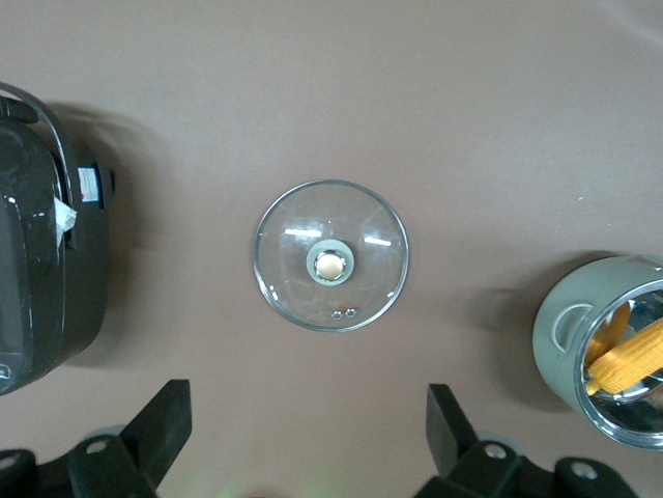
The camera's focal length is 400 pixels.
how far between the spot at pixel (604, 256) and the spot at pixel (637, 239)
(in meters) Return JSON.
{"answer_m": 0.055}

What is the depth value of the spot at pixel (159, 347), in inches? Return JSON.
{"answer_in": 25.9}

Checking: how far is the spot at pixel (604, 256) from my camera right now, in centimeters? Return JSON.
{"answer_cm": 61.8}

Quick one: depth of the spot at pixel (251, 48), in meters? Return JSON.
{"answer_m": 0.576}

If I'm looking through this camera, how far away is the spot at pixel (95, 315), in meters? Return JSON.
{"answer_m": 0.584}

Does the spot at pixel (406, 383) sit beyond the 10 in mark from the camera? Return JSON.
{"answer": true}

